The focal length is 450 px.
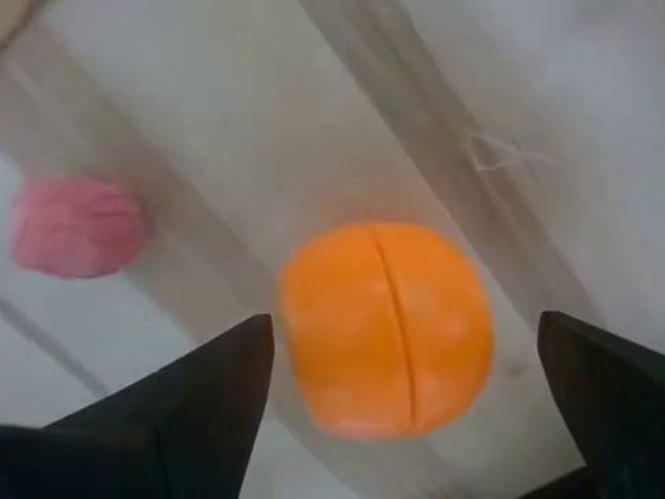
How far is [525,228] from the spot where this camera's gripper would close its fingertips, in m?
0.05

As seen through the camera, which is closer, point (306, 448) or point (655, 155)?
point (655, 155)

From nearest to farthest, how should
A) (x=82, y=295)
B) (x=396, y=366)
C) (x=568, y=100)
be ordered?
(x=396, y=366) → (x=568, y=100) → (x=82, y=295)

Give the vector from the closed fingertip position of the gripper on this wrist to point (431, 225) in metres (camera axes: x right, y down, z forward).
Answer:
(0.010, -0.026, 0.022)

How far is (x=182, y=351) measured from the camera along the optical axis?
0.499ft

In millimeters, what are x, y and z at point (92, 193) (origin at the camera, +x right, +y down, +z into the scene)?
(-62, -14, 120)

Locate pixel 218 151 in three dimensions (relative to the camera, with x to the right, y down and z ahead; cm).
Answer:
(-3.1, -2.7, 12.6)

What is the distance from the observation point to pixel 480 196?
0.12 metres

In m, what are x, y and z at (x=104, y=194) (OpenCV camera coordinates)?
(-0.059, -0.014, 0.122)

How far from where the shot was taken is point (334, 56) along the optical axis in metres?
0.12

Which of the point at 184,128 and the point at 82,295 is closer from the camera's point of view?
the point at 184,128

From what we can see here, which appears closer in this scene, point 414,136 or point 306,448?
point 414,136

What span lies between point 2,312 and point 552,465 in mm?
197

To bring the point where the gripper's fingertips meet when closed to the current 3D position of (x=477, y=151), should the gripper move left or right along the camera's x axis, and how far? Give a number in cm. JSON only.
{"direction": "right", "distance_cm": 2.1}

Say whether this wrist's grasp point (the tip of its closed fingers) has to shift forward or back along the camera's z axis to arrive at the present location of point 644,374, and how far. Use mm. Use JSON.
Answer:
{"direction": "back", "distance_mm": 40}

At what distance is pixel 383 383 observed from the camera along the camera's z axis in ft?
0.30

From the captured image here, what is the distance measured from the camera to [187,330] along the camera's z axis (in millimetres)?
149

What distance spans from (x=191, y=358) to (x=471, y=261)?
0.09 m

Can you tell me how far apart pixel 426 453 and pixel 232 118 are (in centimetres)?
13.2

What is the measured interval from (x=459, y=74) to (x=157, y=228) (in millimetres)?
95

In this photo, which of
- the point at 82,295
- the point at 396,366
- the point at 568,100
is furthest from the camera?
the point at 82,295

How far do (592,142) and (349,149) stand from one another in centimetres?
6.6

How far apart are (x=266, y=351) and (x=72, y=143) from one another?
0.268 ft

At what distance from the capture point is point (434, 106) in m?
0.12

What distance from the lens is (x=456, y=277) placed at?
98mm

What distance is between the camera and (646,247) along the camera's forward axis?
12.7cm

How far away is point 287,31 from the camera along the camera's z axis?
0.372 feet
